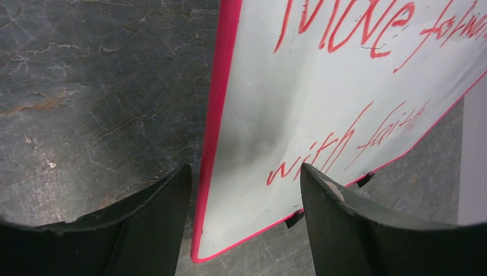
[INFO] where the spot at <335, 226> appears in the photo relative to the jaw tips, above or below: below
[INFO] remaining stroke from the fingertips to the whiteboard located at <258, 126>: 0.010 m
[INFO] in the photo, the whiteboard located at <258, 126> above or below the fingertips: above
